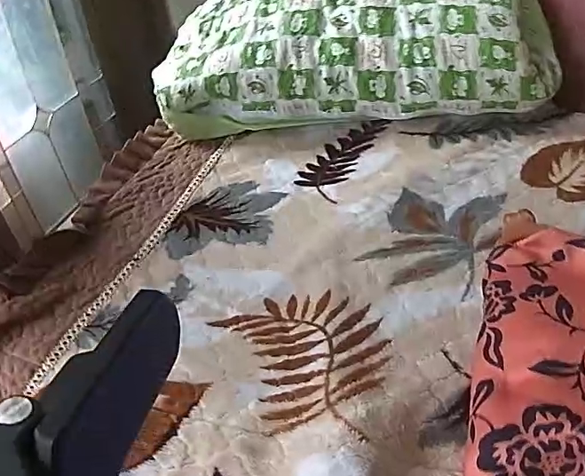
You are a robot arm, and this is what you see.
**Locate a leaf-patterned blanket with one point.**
<324, 207>

